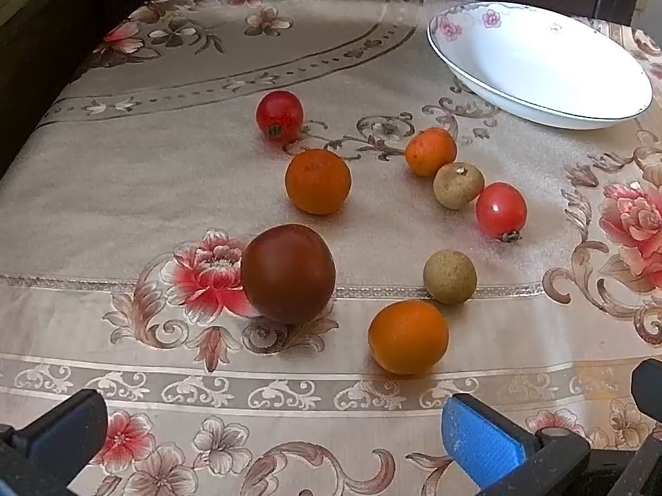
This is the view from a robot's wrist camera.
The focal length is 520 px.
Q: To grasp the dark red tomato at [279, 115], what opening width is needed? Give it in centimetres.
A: 3 cm
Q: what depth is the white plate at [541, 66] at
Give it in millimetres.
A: 366 mm
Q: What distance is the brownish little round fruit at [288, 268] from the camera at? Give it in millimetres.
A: 213 mm
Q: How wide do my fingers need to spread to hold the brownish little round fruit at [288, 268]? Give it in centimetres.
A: 4 cm
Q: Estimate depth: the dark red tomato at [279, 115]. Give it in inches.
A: 12 in
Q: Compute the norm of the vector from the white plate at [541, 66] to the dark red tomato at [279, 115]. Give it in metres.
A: 0.24 m
